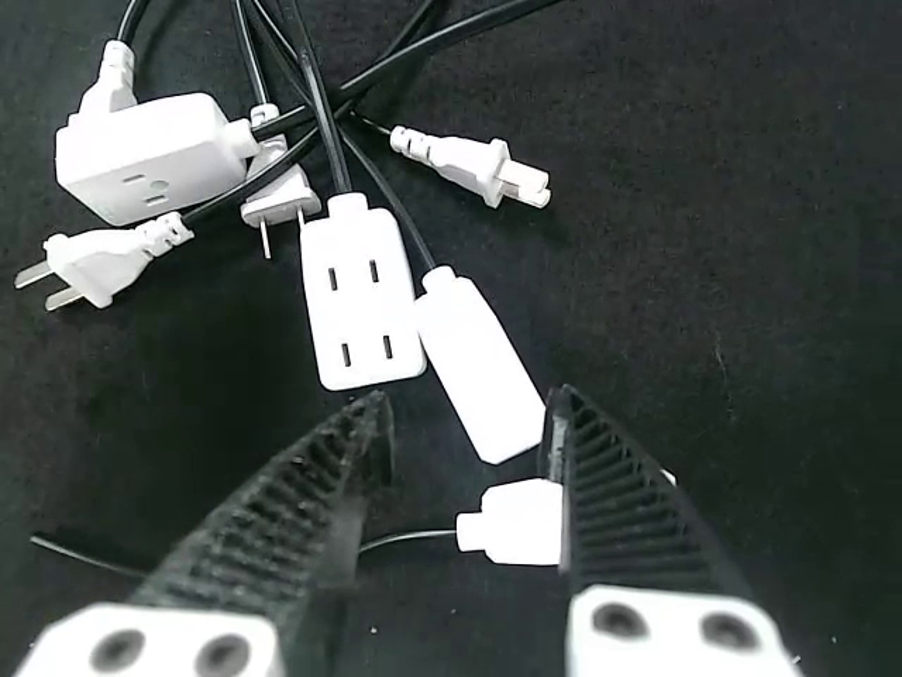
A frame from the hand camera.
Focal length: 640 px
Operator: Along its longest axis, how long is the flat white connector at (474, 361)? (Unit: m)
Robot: 0.06 m
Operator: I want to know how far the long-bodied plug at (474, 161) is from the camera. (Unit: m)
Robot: 0.19 m
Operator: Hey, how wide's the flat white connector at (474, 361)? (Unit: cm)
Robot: 2 cm
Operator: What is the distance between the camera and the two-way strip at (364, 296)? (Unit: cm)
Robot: 18 cm
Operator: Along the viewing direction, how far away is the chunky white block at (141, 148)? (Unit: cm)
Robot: 19 cm
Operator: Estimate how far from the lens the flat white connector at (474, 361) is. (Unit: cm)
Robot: 16 cm
